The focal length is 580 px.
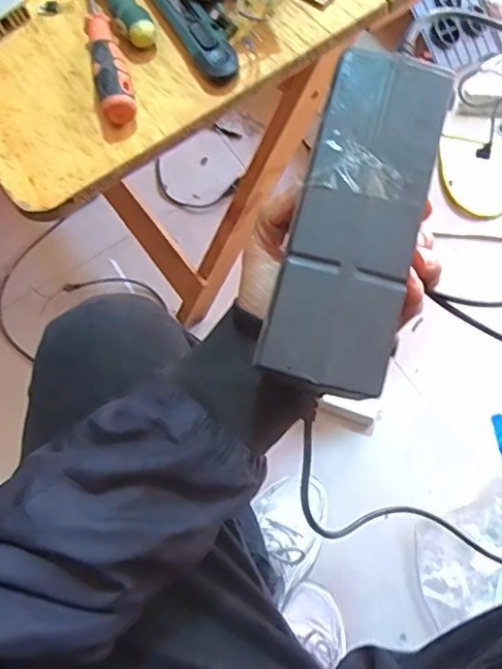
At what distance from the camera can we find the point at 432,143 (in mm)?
287

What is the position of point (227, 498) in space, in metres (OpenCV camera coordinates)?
(-0.013, 0.097, 0.358)

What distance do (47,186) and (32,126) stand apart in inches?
2.21

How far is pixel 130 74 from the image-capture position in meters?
0.43

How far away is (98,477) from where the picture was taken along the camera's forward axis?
340mm

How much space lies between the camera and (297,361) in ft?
0.90

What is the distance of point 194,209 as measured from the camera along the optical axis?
3.369ft

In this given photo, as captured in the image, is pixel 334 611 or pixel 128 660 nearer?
pixel 128 660

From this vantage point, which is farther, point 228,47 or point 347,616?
point 347,616

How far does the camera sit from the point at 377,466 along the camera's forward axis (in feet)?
2.82

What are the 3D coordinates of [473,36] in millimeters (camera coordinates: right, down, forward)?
(414, -557, 1019)

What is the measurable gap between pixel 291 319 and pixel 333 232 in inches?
1.93

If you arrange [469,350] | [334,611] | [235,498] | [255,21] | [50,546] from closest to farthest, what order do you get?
[50,546], [235,498], [255,21], [334,611], [469,350]

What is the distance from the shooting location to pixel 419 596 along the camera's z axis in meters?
0.79

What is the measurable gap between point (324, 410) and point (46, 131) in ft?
1.81

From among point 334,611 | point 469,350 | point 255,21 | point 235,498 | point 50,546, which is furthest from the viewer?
point 469,350

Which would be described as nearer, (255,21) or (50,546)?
(50,546)

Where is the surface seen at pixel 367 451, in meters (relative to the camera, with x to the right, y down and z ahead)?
(0.174, 0.172, 0.866)

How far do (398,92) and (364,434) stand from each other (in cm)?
64.6

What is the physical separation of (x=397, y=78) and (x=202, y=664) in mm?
369

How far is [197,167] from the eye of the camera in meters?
1.05

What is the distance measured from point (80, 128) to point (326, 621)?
0.64 m

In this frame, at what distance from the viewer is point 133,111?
419 millimetres
